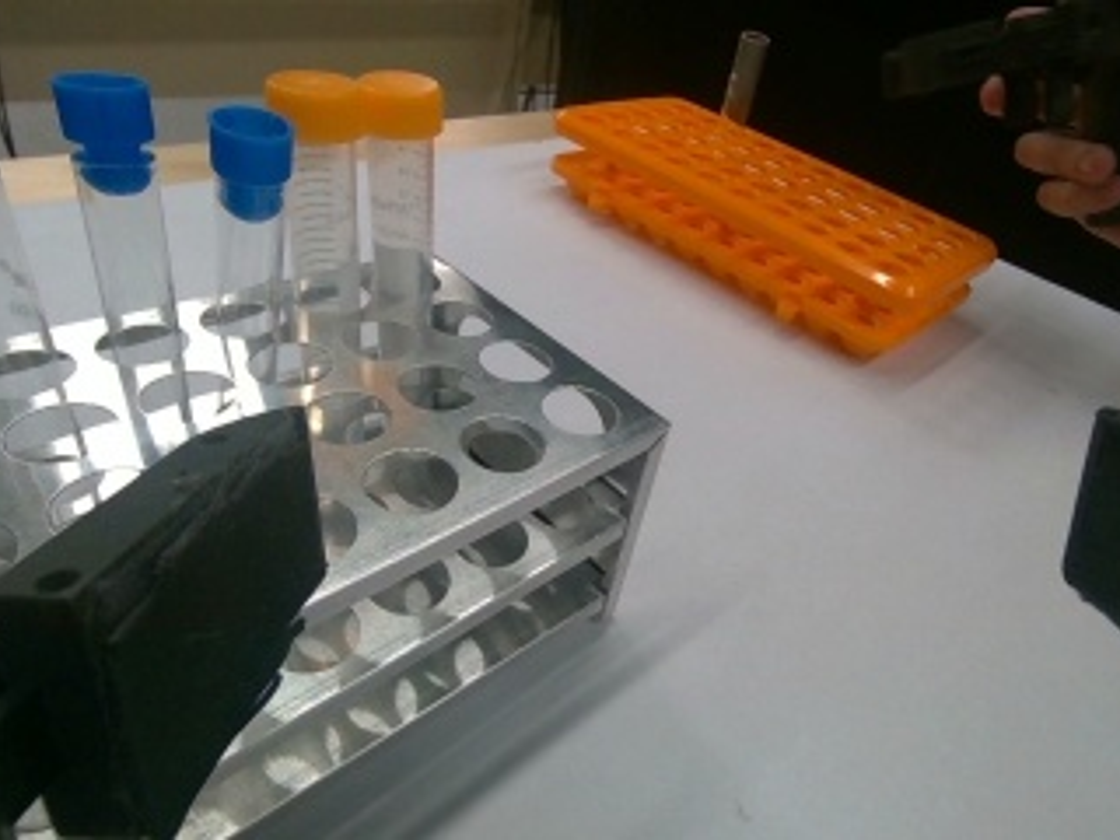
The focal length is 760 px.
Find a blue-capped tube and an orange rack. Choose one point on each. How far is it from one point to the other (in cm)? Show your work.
Blue-capped tube: pixel (103, 110), depth ≈ 14.0 cm
Orange rack: pixel (845, 257), depth ≈ 36.3 cm
Gap in the image plane ≈ 20.7 cm
Depth gap = 36.3 − 14.0 = 22.3 cm
Distance = √(gap in the image plane² + depth gap²) = √(20.7² + 22.3²) = 30.4 cm
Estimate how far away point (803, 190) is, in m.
0.425
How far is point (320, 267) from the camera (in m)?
0.190
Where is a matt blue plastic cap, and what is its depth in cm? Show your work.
Pixel: (250, 131)
Edge pixels: (252, 106), (252, 218)
Size in pixels = 218 − 106 = 112 px
Physical size ≈ 2.3 cm
Depth = focal length × physical size / size in pixels = 760 × 2.3 / 112 = 15.6 cm
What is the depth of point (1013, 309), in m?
0.473
